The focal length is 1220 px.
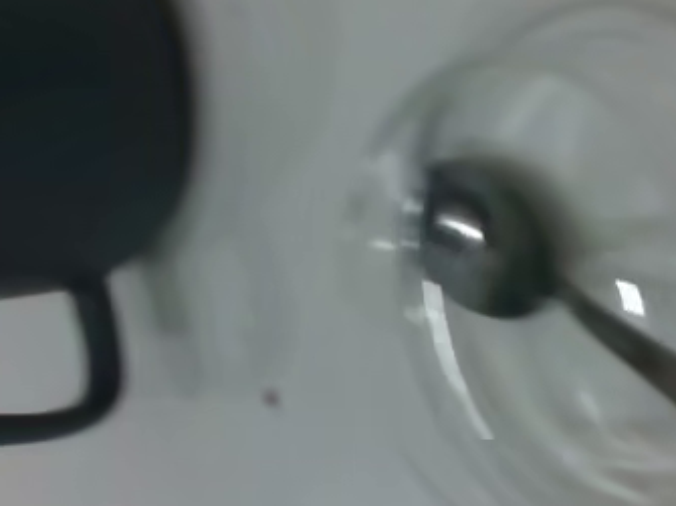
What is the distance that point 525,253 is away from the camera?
0.666ft

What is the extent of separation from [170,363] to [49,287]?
4.3cm

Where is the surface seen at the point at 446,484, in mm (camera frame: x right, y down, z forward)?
(21, 45, 236)

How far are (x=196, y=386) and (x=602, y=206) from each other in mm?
140

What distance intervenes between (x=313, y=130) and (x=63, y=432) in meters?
0.092

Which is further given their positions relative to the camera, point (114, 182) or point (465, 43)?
point (114, 182)

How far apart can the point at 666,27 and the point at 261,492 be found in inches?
6.11

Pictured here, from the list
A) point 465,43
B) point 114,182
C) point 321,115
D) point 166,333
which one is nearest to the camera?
point 465,43

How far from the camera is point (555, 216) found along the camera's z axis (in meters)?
0.203

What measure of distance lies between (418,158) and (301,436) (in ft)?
0.253

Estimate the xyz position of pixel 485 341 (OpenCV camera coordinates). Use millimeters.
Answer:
(27, 16, 221)

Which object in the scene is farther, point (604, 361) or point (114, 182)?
point (114, 182)

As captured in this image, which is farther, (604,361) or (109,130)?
(109,130)

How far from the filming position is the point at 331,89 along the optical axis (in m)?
0.246

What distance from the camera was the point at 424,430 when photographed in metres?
0.239

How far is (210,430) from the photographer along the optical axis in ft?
0.995

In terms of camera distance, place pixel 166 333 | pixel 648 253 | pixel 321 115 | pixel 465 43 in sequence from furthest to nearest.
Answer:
pixel 166 333 > pixel 321 115 > pixel 465 43 > pixel 648 253

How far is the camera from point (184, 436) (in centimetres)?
31.4

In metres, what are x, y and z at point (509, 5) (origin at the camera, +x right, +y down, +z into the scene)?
(0.028, -0.041, 0.205)

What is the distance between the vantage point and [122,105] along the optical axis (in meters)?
0.266

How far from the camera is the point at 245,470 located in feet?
0.962

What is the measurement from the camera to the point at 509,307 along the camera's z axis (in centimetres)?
20.8

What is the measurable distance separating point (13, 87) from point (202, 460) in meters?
0.108
